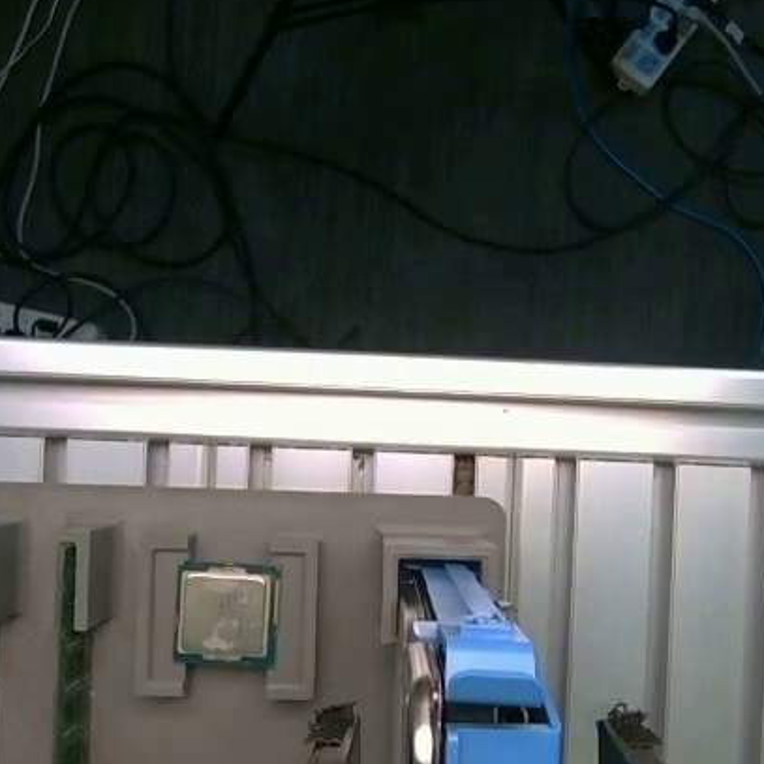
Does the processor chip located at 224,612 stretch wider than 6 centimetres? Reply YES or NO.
NO
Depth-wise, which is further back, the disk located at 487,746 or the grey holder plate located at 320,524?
grey holder plate
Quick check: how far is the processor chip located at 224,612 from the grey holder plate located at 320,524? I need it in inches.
1.8
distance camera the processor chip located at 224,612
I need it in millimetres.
267
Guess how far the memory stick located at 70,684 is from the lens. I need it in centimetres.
26.0
